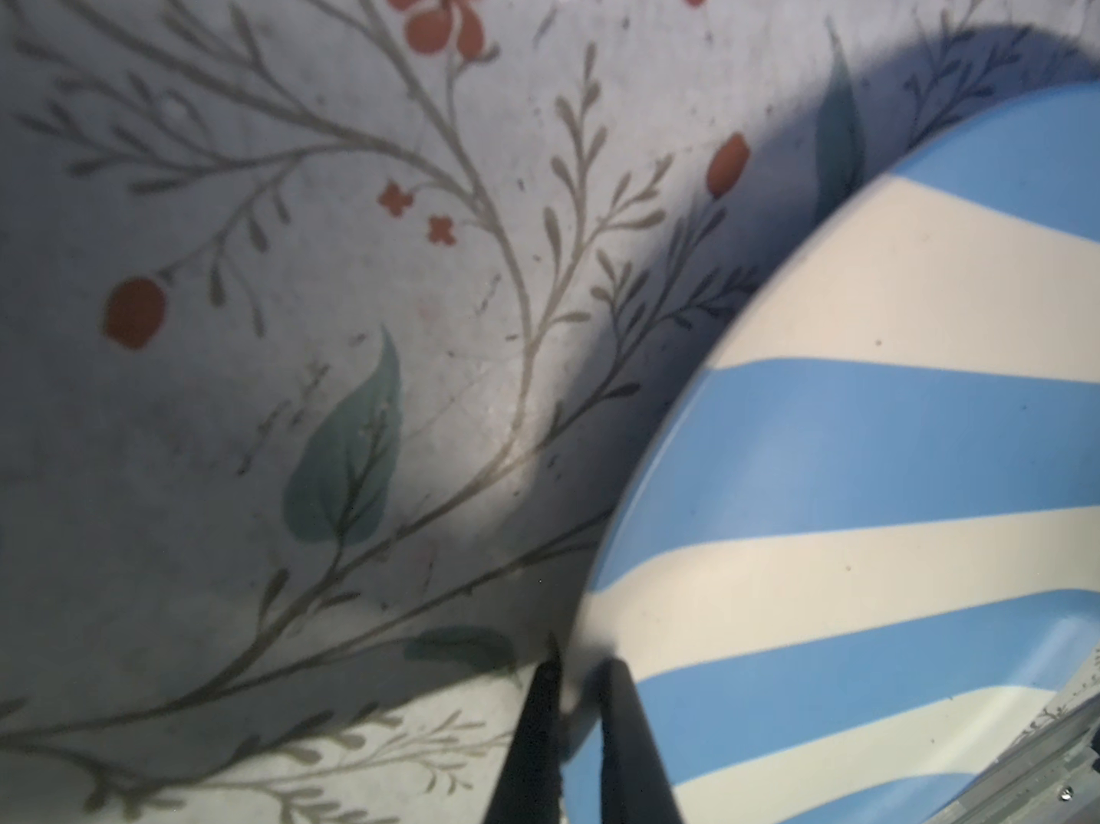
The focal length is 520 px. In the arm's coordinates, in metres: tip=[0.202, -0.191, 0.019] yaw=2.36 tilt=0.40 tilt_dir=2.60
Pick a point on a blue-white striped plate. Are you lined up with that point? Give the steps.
Blue-white striped plate: at (911, 483)
Where the gripper would land: (550, 644)
Gap right in the image ≈ 0.079 m
Gap up in the image ≈ 0.024 m
Image right, in the arm's axes = (cos(yaw), sin(yaw)) = (cos(2.36), sin(2.36)) = (-0.710, 0.704)
Image up, in the arm's axes = (-sin(yaw), cos(yaw)) = (-0.704, -0.710)
Move = gap right × image right + gap up × image up = 0.079 × (-0.710, 0.704) + 0.024 × (-0.704, -0.710) = (-0.073, 0.039) m
New position = tip + move = (0.202, -0.191) + (-0.073, 0.039) = (0.129, -0.152) m
Distance to move = √((-0.073)² + 0.039²) = 0.083 m
Lined up (within 0.02 m)? 0.083 ≥ 0.02, so no
